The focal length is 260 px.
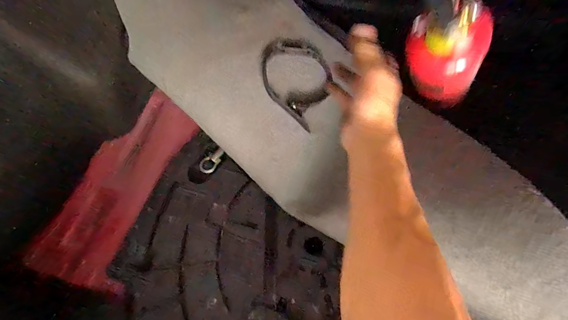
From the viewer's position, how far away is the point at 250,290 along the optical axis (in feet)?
1.828

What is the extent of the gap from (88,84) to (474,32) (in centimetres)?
75.6

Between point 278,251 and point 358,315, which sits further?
point 278,251

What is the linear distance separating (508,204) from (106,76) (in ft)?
2.754

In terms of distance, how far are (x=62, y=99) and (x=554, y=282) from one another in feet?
2.956

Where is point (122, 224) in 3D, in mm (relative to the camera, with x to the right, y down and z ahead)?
(-413, 165, 667)

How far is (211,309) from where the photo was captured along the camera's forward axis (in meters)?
0.534

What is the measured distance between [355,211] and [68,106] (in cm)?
67.0

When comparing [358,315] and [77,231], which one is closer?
[358,315]

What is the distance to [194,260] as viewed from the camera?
584mm

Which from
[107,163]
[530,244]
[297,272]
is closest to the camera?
[530,244]

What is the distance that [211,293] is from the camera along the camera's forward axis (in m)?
0.550

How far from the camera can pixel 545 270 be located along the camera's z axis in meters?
0.329

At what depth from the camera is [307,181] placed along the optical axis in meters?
0.586

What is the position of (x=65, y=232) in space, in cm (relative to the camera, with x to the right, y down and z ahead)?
(-52.5, 17.3, 62.4)

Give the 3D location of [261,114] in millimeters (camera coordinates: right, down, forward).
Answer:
(-50, -102, 588)

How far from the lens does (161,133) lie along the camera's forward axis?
2.385ft

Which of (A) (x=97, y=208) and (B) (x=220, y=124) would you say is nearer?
(B) (x=220, y=124)

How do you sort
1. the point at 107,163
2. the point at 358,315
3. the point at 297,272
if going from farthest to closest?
1. the point at 107,163
2. the point at 297,272
3. the point at 358,315

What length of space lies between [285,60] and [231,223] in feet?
1.321

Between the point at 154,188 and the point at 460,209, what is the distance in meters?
0.652

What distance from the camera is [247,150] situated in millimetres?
593

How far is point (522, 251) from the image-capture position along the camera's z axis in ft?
1.127
